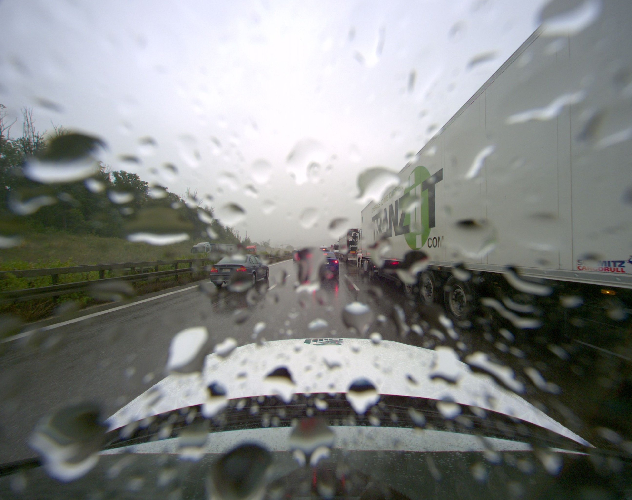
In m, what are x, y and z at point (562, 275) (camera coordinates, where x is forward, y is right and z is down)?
(2.44, 2.50, 0.28)

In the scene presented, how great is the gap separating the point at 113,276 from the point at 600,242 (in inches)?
464

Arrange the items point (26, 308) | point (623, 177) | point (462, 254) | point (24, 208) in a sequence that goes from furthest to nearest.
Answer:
point (24, 208) → point (26, 308) → point (462, 254) → point (623, 177)

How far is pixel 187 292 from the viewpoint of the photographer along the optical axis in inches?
366

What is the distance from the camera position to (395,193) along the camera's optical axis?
7.96 metres

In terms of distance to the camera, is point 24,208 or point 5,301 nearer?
point 5,301

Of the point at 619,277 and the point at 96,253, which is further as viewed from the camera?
the point at 96,253

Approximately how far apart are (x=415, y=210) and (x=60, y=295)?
9869mm

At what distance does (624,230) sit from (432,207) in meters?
3.47

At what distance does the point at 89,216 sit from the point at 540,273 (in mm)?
82197

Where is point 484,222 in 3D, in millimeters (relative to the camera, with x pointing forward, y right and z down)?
(3662, 2545, -400)

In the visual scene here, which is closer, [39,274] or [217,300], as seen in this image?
[39,274]

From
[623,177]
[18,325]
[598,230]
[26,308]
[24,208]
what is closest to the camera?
[623,177]

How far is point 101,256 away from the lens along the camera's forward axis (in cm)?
3465

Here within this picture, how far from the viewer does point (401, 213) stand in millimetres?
7589

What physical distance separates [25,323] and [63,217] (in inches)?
2951

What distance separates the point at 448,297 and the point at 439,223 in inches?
61.2

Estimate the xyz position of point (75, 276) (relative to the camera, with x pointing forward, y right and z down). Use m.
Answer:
(7.38, -7.63, 0.86)

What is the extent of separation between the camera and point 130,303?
7.40 meters

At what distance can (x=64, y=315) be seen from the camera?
20.3 feet

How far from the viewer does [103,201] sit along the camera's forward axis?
2437 inches

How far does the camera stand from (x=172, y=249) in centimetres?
5388

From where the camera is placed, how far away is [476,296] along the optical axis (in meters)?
3.92
